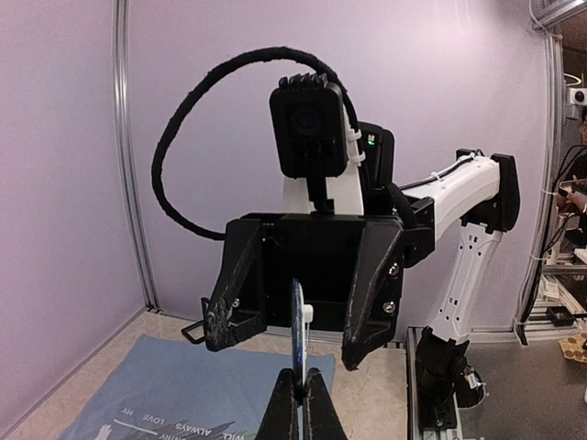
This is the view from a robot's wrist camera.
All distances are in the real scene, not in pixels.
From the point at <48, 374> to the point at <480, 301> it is 1016mm.
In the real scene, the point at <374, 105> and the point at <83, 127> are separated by 661mm, point to point.
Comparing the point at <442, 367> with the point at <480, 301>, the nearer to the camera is the point at <442, 367>.
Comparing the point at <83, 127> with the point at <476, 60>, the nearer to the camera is the point at <476, 60>.
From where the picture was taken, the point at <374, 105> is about 614mm away.
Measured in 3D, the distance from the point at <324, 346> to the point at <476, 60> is 701mm.
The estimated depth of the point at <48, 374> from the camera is 515mm.
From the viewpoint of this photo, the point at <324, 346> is 698mm away.
